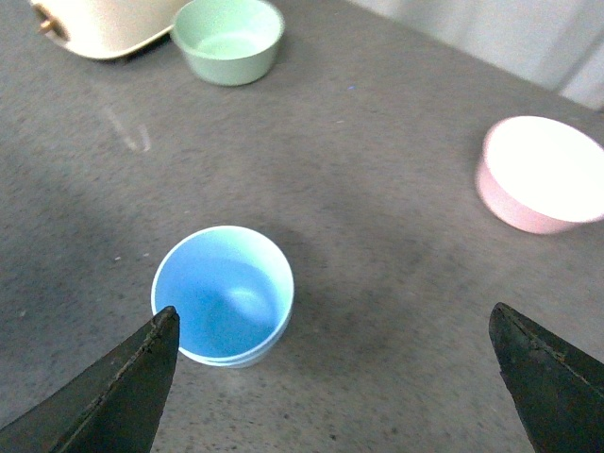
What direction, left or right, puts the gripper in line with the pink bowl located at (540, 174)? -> right
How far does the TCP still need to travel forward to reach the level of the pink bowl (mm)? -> 289 millimeters
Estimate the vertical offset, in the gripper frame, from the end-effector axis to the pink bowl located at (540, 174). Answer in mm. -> 72 millimeters down
